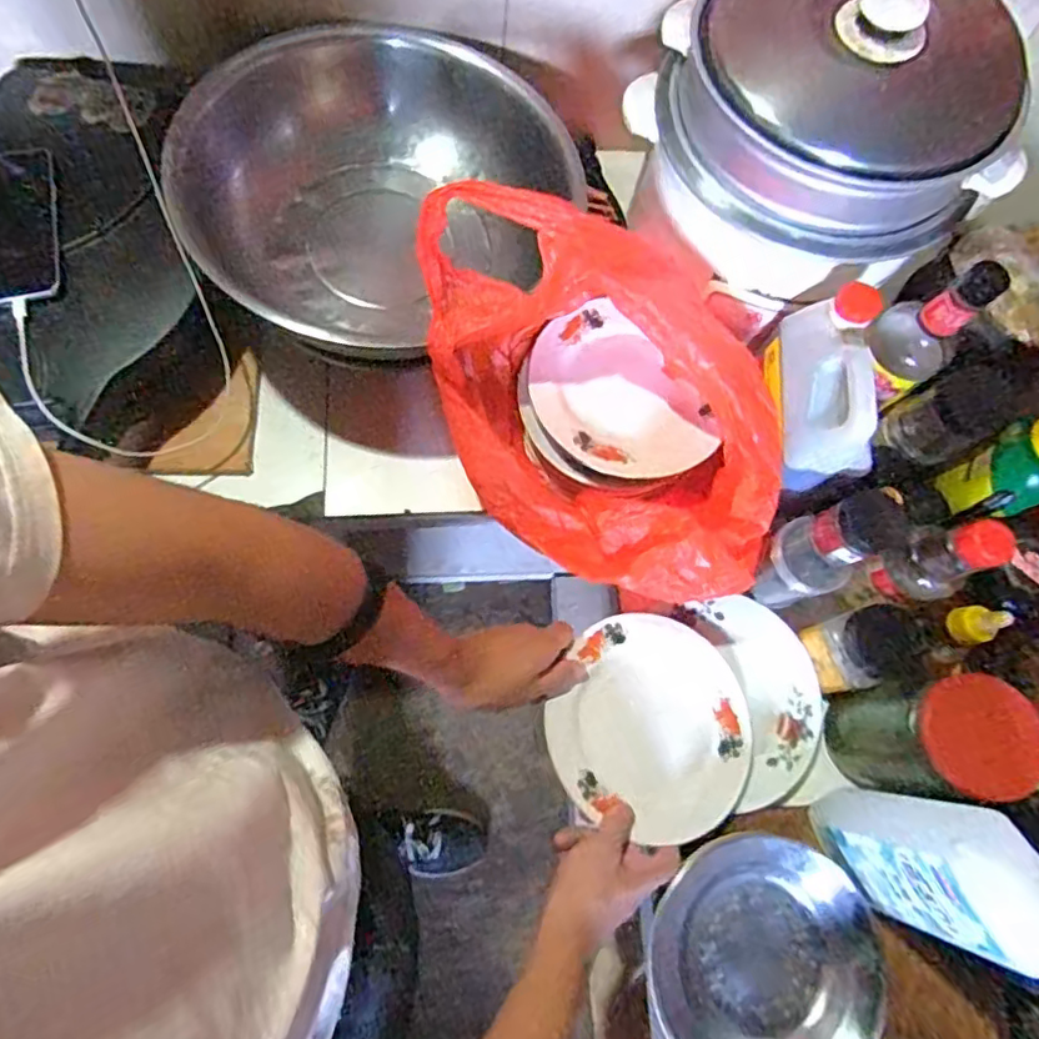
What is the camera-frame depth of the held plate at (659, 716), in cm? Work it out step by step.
Edges: (647, 613), (647, 848)
Real size across the line of sight ≈ 21.7 cm
Size in the image = 848 - 613 = 235 px
Focal length ≈ 700 px
Distance = focal length × real size / size in the image = 700 × 21.7 / 235 = 64.6 cm
